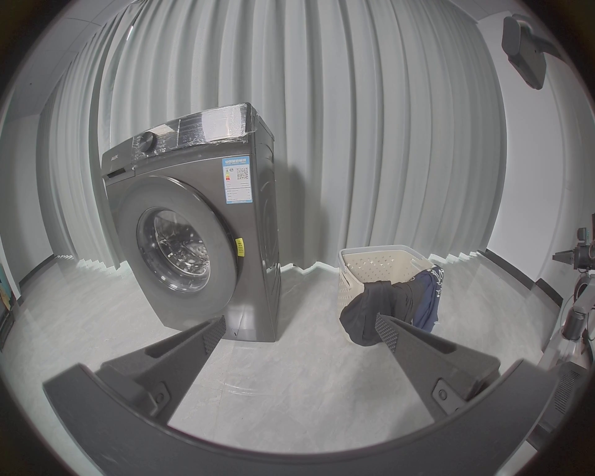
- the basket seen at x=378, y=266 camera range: 28.6 inches
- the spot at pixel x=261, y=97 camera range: 27.1 inches
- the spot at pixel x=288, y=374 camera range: 19.5 inches
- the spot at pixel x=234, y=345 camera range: 23.6 inches
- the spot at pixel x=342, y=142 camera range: 31.5 inches
